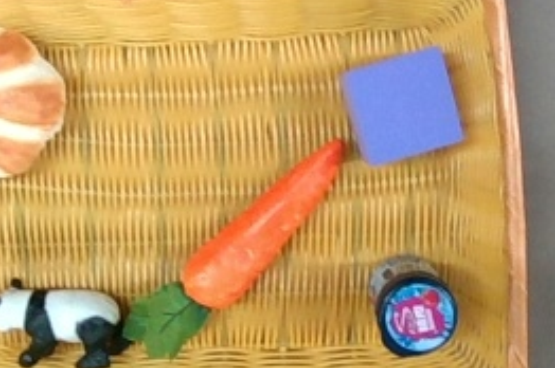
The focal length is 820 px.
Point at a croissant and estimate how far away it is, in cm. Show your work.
Position in the image: (15, 89)
Edges: (0, 28), (3, 176)
Span in the image = sqrt((3 - 0)**2 + (176 - 28)**2) = 148 px
True span ~ 9.5 cm
Depth = focal length * true span / span in the image = 820 * 9.5 / 148 = 52.6 cm
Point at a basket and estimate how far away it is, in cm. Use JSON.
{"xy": [200, 75], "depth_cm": 56.4}
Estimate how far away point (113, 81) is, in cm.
56.4
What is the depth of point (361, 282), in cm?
57.0
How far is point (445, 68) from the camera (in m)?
0.547
